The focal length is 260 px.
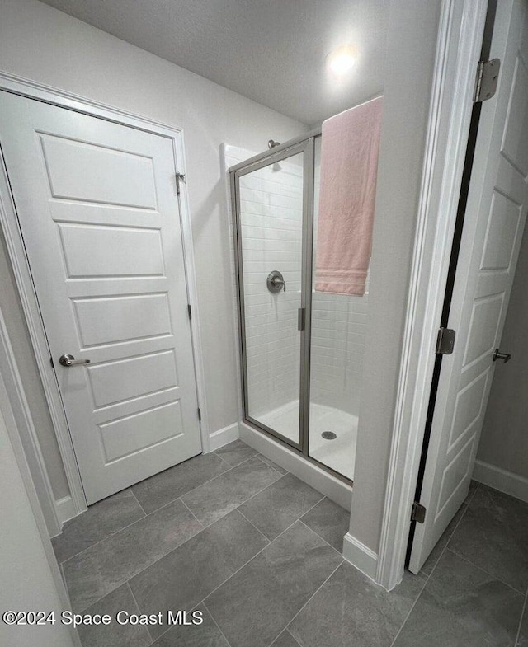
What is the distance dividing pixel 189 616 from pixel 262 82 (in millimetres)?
2839

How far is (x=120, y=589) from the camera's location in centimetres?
116

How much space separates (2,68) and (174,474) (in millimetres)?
2317

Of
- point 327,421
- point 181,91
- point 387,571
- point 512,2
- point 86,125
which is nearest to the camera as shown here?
point 512,2

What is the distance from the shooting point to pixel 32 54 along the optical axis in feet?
3.86

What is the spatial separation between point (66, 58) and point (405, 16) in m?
1.47

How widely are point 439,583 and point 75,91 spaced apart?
2.82 metres

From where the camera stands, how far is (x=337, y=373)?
2.44m

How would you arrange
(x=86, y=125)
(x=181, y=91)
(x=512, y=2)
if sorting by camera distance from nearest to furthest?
(x=512, y=2)
(x=86, y=125)
(x=181, y=91)

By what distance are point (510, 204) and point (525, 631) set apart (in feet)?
5.31

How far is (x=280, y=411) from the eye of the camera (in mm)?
2293

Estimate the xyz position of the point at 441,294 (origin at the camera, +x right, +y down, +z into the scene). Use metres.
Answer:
(0.58, -0.09, 0.86)

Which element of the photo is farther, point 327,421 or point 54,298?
point 327,421

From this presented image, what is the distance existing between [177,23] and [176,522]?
2.57m

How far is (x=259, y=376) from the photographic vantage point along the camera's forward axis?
7.33ft

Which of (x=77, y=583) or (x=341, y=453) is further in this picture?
(x=341, y=453)

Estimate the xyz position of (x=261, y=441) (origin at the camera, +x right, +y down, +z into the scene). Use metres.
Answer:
(-0.02, 0.90, 2.02)

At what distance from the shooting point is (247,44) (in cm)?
140

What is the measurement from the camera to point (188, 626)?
1.03 meters

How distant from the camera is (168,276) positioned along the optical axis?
5.52 ft

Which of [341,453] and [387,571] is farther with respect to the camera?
[341,453]

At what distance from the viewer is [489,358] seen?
51.4 inches

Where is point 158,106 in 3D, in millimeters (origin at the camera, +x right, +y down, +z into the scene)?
(-610, -1258, 1524)
